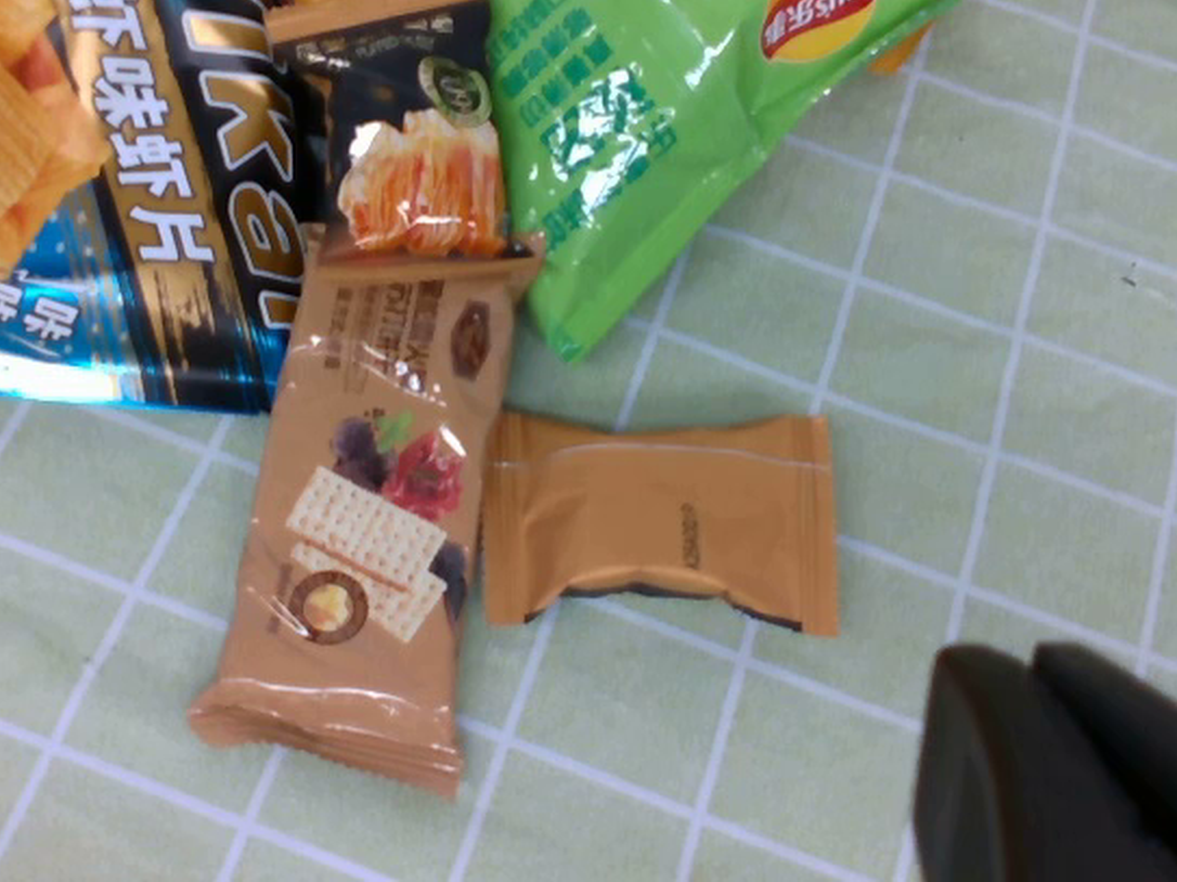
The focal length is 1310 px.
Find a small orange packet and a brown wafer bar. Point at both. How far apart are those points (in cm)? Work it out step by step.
Small orange packet: pixel (657, 519), depth ≈ 30.4 cm
Brown wafer bar: pixel (369, 532), depth ≈ 30.0 cm
Gap across the image ≈ 6.6 cm
Depth gap = 30.4 − 30.0 = 0.4 cm
Total distance = √(gap across the image² + depth gap²) = √(6.6² + 0.4²) = 6.6 cm
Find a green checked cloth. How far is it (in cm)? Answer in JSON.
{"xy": [70, 707], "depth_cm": 29.4}
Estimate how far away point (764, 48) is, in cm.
32.6
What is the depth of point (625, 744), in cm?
30.4
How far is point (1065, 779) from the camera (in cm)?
9.1
